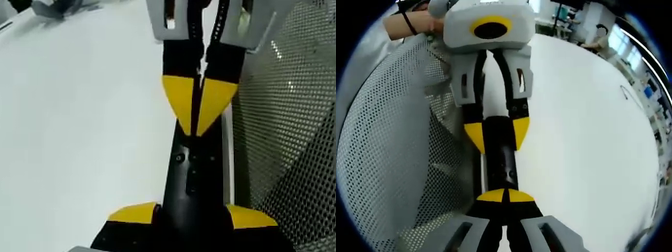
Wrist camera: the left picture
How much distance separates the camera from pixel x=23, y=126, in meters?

0.20 m

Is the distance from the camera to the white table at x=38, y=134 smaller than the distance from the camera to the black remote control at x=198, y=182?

No

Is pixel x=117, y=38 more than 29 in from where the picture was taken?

No

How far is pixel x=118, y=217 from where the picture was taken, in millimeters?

94 mm

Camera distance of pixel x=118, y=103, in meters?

0.21 m

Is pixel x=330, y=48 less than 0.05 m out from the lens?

No

